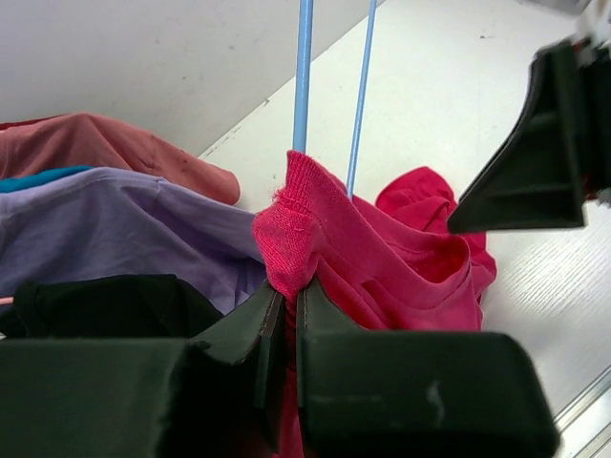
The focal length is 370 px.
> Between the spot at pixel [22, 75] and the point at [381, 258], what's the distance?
Around 60.6 cm.
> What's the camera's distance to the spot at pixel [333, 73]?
The spot at pixel [333, 73] sits about 73.7 cm away.
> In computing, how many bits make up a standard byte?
Eight bits
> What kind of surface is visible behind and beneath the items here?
It is a smooth, pale white or light grey surface.
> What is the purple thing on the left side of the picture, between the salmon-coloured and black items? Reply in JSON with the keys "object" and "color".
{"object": "piece of fabric or clothing", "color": "light purple"}
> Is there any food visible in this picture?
No, there is no food in view, just fabric items and gripper parts.
